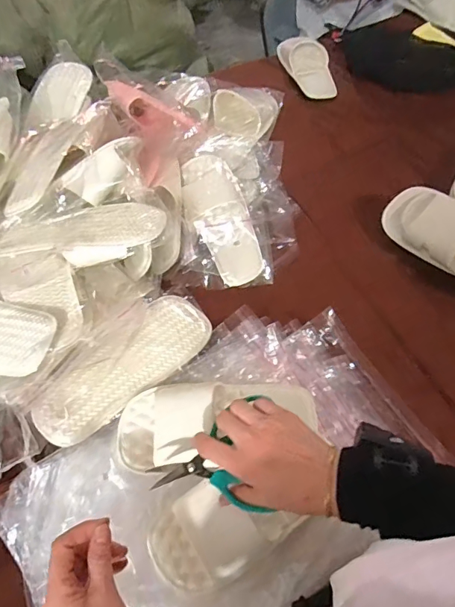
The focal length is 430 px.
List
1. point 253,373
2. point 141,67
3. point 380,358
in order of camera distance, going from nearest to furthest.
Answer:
point 253,373 < point 380,358 < point 141,67

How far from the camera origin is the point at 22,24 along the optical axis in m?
1.463

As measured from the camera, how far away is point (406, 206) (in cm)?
71.5

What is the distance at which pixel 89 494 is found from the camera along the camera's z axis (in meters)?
0.509

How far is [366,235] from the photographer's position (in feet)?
2.427

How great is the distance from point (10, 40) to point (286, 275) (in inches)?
54.59

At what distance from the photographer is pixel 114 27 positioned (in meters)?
1.289

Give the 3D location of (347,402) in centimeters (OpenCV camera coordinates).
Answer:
(15.9, 13.1, 57.7)

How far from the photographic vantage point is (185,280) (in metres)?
0.695

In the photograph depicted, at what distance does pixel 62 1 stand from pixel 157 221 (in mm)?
1073

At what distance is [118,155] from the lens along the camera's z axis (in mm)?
602

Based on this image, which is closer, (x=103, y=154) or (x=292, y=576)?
(x=292, y=576)

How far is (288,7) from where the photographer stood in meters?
1.320

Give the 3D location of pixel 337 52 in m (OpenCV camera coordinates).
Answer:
(0.267, -0.610, 1.057)

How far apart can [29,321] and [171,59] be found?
1.150 metres

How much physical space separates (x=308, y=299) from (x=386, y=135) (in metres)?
0.425

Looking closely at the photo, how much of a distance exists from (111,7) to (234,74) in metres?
0.566

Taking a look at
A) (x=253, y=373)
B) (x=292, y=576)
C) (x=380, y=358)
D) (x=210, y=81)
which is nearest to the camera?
(x=292, y=576)

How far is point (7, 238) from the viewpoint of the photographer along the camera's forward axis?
0.578m

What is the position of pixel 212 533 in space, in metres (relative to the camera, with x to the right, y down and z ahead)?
(-0.016, 0.243, 0.459)

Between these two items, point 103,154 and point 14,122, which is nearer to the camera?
point 103,154

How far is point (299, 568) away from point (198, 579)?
4.48 inches

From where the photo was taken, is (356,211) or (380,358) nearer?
(380,358)
